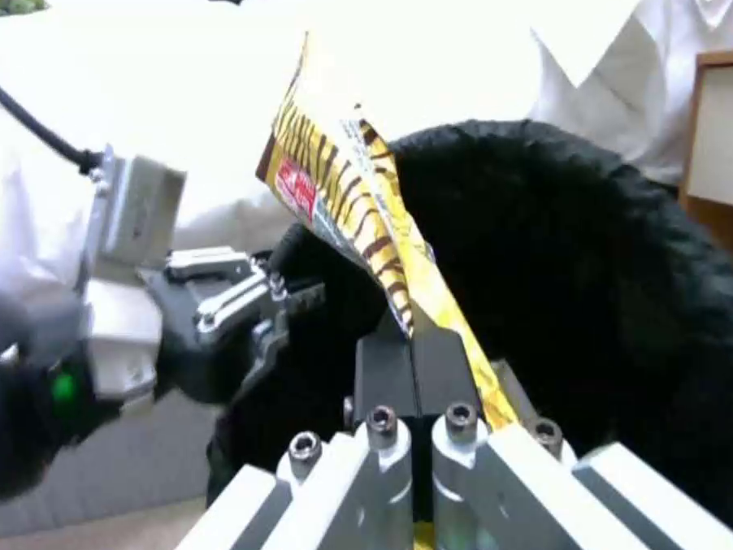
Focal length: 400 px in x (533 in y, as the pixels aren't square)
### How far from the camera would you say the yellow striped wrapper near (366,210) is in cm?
13.3 cm

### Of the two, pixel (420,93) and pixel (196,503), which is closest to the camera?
pixel (420,93)

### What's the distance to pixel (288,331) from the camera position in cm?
24.4 cm

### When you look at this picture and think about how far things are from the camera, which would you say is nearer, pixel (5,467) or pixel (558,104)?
pixel (5,467)

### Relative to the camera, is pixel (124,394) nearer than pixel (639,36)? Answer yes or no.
yes

